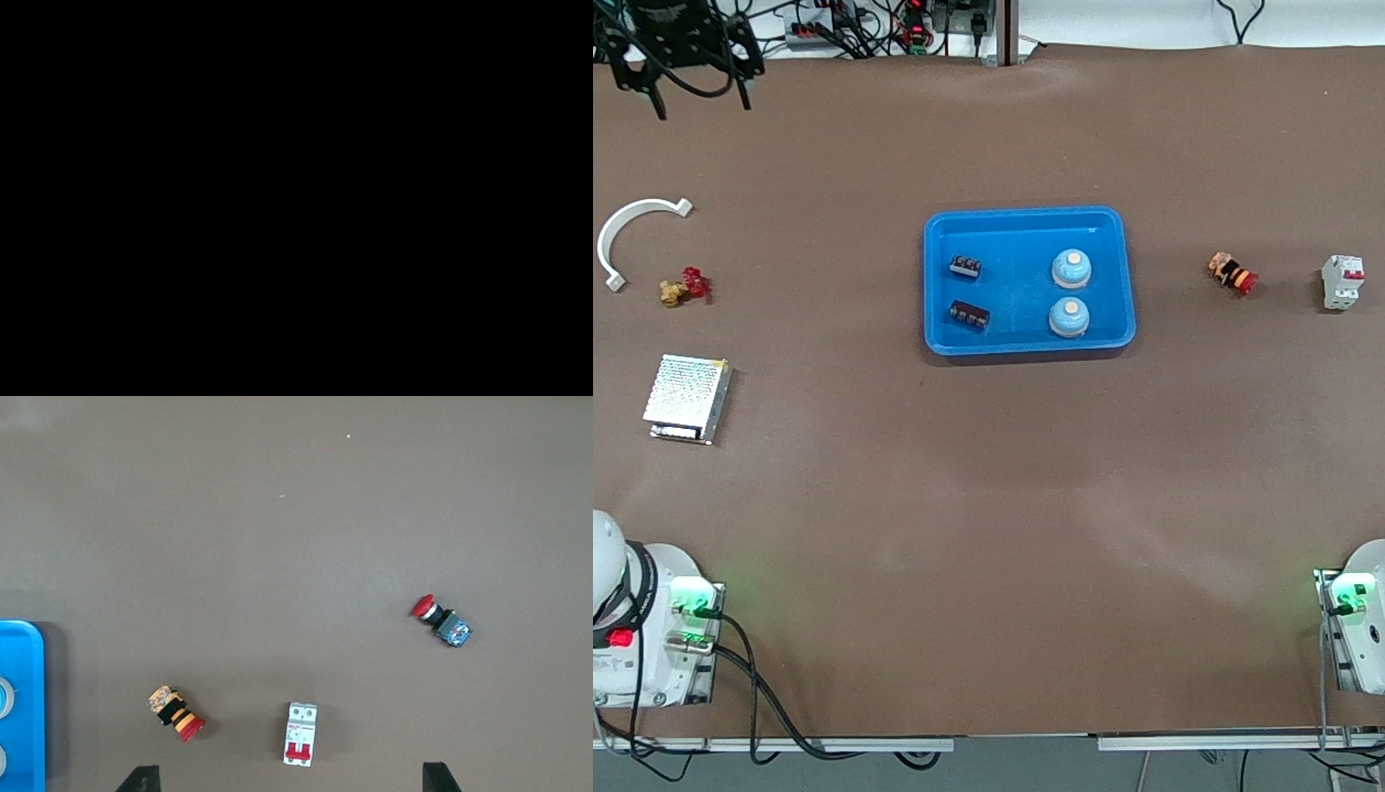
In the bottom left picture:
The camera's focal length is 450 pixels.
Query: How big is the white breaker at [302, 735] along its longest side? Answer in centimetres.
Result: 7.9 cm.
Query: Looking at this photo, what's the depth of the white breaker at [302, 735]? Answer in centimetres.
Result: 56.1 cm.
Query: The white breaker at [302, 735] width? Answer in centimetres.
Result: 3.6 cm.
